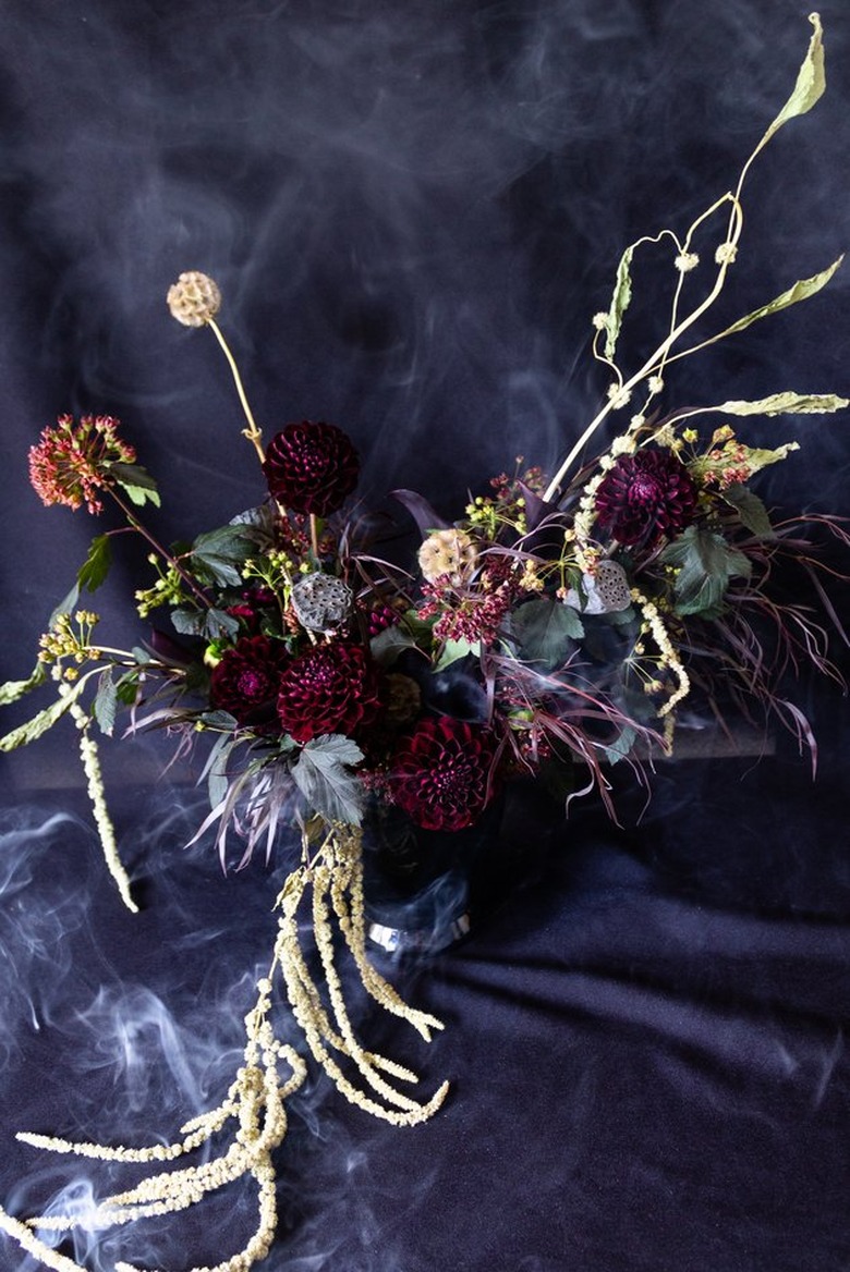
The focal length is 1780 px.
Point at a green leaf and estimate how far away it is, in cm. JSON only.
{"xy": [803, 84], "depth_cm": 136.8}
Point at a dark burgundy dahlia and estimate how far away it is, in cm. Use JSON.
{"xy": [442, 773], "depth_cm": 147.3}
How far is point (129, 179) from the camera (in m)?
1.773
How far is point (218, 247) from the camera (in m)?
1.811
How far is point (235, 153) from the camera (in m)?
1.778
